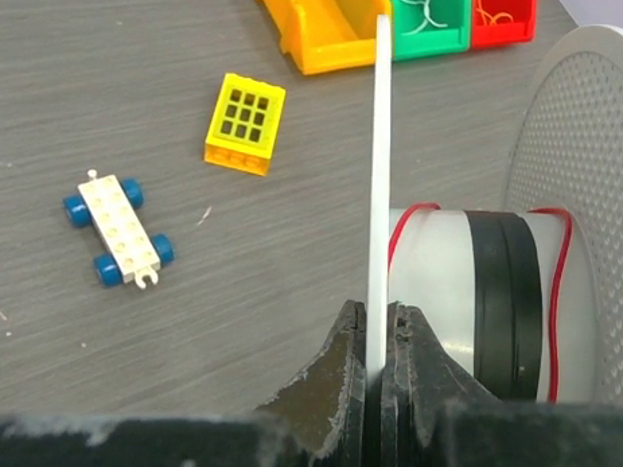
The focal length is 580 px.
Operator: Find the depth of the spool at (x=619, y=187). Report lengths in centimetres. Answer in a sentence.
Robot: The spool at (x=619, y=187) is at a depth of 14.2 cm.
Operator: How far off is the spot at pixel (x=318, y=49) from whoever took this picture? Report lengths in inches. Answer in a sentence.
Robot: The spot at pixel (x=318, y=49) has a depth from the camera of 26.2 in.
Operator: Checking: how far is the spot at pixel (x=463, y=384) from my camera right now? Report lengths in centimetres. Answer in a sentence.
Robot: The distance from the camera to the spot at pixel (x=463, y=384) is 8.8 cm.
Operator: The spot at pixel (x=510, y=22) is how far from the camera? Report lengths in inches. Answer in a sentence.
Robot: The camera is separated from the spot at pixel (x=510, y=22) by 31.4 in.
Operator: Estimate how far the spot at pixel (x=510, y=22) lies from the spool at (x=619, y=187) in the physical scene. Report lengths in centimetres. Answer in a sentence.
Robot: The segment joining the spool at (x=619, y=187) and the spot at pixel (x=510, y=22) has a length of 74.3 cm.
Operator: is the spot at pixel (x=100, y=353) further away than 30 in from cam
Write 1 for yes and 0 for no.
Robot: 0
